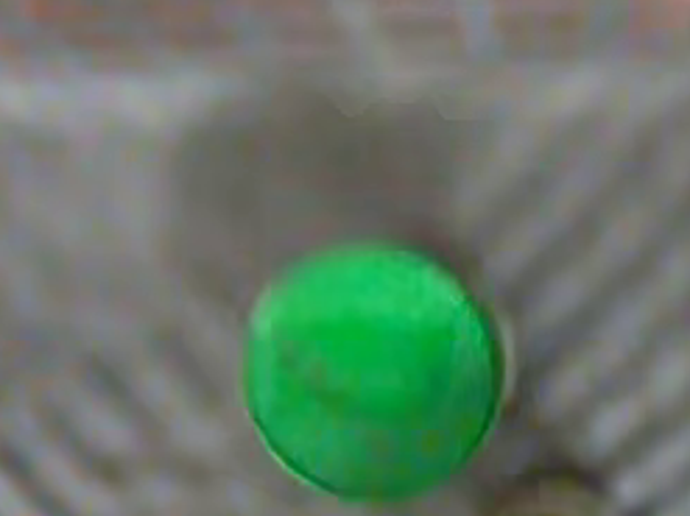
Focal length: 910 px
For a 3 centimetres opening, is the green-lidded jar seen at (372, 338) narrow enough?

no

